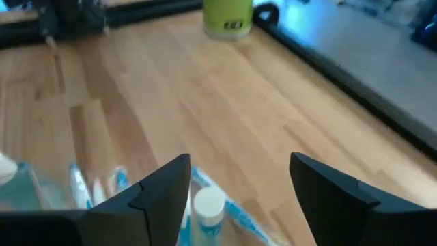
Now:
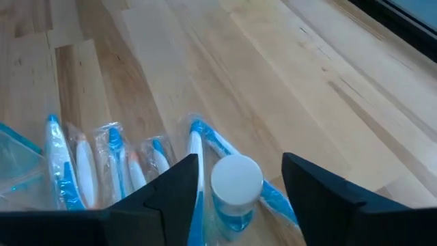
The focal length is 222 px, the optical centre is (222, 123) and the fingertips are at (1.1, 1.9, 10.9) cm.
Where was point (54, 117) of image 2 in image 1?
[75, 166]
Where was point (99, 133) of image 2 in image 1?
[109, 176]
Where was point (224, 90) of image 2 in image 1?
[205, 137]
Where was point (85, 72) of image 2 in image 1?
[95, 126]
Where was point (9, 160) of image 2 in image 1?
[46, 201]
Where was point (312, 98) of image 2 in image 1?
[271, 140]
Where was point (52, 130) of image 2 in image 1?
[75, 177]
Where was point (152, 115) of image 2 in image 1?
[150, 160]
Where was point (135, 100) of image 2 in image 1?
[136, 149]
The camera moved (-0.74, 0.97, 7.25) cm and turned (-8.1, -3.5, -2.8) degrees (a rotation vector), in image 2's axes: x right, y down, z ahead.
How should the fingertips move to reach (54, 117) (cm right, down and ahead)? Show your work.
Match in image 1: (75, 166)
Lens distortion: small
With the camera's turn undone = (75, 166) rotated by (8.1, 3.5, 2.8) degrees = (95, 127)
Disparity in x = 95 − 54 = 41 px
Pixels from centre = 95 − 222 = -127 px
Depth = (focal length × move right − pixels from centre × move ahead) / disparity = (222 × (-0.74) − (-127) × 7.25) / 41 = (-164.28 − (-920.75)) / 41 = 756.47 / 41 = 18.5 cm
Right of the camera ≈ -14.2 cm
Down from the camera ≈ -0.5 cm
From the fingertips = (right, down, depth) − fingertips = (-14.2, -0.5, 18.5) − (1.1, 1.9, 10.9) = (-15.3, -2.4, 7.6) cm
Is that point where the fingertips would close? no
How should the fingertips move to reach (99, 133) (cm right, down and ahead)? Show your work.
Match in image 1: (109, 176)
Lens distortion: small
With the camera's turn undone = (109, 176) rotated by (8.1, 3.5, 2.8) degrees = (126, 138)
Disparity in x = 126 − 99 = 27 px
Pixels from centre = 126 − 222 = -96 px
Depth = (focal length × move right − pixels from centre × move ahead) / disparity = (222 × (-0.74) − (-96) × 7.25) / 27 = (-164.28 − (-696)) / 27 = 531.72 / 27 = 19.7 cm
Right of the camera = (x − centre x) × depth / focal length = (99 − 222) × 19.7 / 222 = -10.9 cm
Down from the camera = (y − centre y) × depth / focal length = (133 − 123) × 19.7 / 222 = 0.9 cm
From the fingertips = (right, down, depth) − fingertips = (-10.9, 0.9, 19.7) − (1.1, 1.9, 10.9) = (-12.0, -1.0, 8.8) cm
Is that point where the fingertips would close? no
